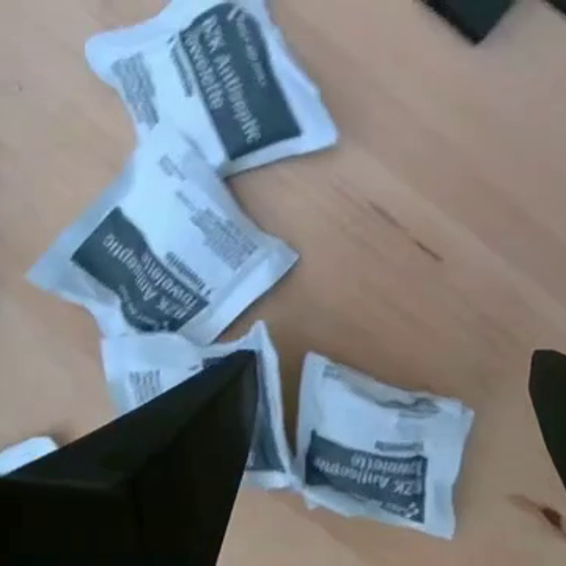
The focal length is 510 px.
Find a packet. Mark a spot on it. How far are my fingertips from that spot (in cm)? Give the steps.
Where the fingertips would meet: at (400, 376), depth ≈ 11.0 cm
Packet: at (200, 69), depth ≈ 13.1 cm
Forward = object depth - fingertip depth = 13.1 - 11.0 = 2.1 cm
Right of the fingertips ≈ -5.0 cm
Down from the fingertips ≈ -7.5 cm
Total distance = sqrt(forward^2 + right^2 + down^2) = sqrt(2.1^2 + (-5.0)^2 + (-7.5)^2) = 9.3 cm
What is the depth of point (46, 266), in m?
0.133
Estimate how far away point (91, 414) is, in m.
0.147
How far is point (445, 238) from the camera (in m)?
0.141
